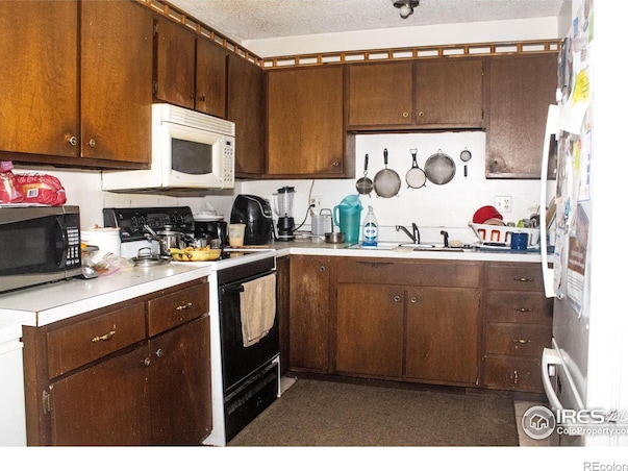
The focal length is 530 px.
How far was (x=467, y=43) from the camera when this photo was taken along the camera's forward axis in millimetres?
3526

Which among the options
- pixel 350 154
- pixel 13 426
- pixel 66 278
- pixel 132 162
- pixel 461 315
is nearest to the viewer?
pixel 13 426

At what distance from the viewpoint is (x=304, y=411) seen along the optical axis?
293cm

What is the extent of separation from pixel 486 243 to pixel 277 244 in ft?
4.39

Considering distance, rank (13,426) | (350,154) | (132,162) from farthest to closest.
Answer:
1. (350,154)
2. (132,162)
3. (13,426)

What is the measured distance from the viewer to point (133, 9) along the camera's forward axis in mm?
2341

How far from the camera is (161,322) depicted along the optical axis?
208 cm

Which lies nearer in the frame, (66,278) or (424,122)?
(66,278)

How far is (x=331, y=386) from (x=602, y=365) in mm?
2291

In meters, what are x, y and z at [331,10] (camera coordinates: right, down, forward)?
(0.11, -1.42, 3.37)

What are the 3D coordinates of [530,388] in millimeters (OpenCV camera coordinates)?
(1230, 866, 3032)

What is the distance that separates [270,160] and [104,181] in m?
1.35

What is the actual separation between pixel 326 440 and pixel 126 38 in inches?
80.6

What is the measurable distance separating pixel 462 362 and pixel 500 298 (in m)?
0.43

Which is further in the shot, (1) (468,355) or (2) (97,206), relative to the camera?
(1) (468,355)

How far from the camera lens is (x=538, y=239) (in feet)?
10.5

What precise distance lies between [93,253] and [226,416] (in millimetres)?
963

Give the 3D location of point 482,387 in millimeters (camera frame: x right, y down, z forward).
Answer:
(986, 885, 3120)

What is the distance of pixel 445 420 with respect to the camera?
281cm

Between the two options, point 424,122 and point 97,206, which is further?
point 424,122

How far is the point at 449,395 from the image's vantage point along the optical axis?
3.17 metres

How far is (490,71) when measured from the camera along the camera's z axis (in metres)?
3.36

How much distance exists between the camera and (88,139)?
210cm
